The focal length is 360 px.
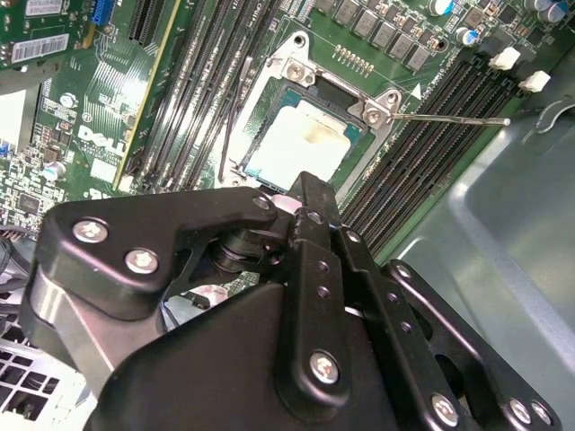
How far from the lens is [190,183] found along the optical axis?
21.2 cm

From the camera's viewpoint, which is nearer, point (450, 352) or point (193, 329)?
point (193, 329)

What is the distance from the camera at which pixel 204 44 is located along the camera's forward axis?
0.568 feet

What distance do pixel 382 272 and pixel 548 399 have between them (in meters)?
0.07

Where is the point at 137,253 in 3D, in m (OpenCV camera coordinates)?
(-0.031, 0.008, 0.073)

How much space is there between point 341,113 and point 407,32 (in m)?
0.05

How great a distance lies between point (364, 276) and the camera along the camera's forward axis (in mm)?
105

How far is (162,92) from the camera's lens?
0.18m

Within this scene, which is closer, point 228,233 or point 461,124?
point 228,233

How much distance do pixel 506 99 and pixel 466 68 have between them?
29 millimetres

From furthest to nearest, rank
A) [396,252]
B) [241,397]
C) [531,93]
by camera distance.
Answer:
1. [396,252]
2. [531,93]
3. [241,397]

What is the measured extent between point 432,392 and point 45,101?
220mm

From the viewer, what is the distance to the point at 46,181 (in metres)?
0.21

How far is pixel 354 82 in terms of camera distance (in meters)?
0.18

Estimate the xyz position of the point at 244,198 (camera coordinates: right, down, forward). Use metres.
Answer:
(-0.013, -0.005, 0.115)

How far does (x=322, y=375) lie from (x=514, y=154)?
0.590ft

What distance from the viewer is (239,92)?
0.609 feet

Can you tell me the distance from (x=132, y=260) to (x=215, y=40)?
138mm

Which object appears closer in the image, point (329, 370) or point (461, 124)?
point (329, 370)

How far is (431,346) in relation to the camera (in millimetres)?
107

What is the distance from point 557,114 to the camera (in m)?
0.17

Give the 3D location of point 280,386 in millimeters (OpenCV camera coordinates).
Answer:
(-1, 31, 64)

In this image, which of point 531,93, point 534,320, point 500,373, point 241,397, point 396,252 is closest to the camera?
point 241,397
